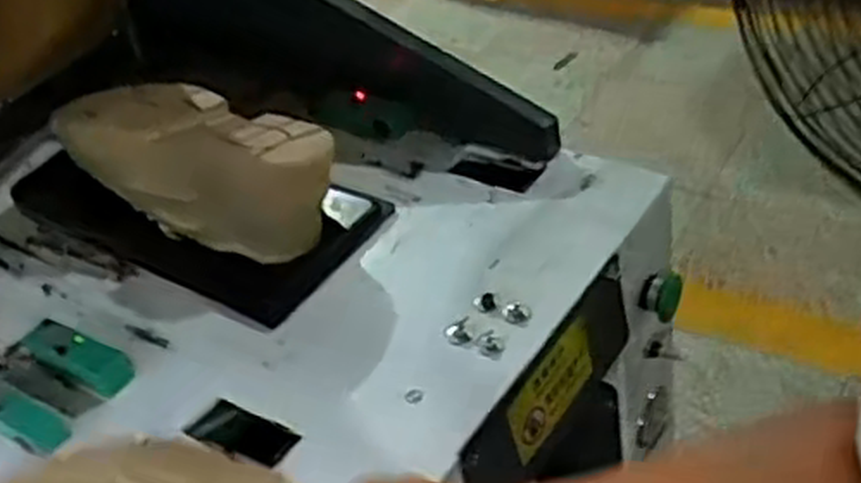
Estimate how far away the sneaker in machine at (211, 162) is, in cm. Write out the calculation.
Edge pixels: (51, 119), (322, 205)
Real size ~ 22.6 cm
Size in pixels = sqrt((322 - 51)**2 + (205 - 119)**2) = 284 px
Focal length ~ 970 px
Depth = focal length * real size / size in pixels = 970 * 22.6 / 284 = 77.2 cm
